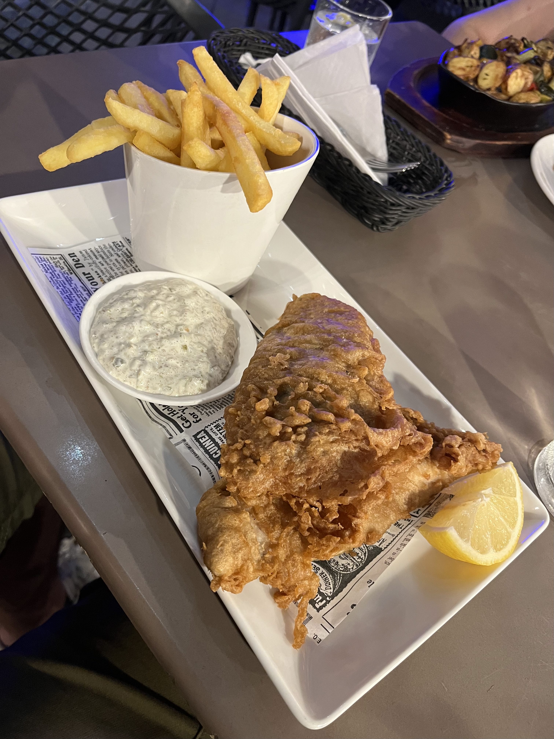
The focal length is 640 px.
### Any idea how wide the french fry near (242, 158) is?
1.2 centimetres

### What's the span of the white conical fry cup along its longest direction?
10.6 centimetres

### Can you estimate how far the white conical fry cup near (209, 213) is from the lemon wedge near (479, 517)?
20.8 centimetres

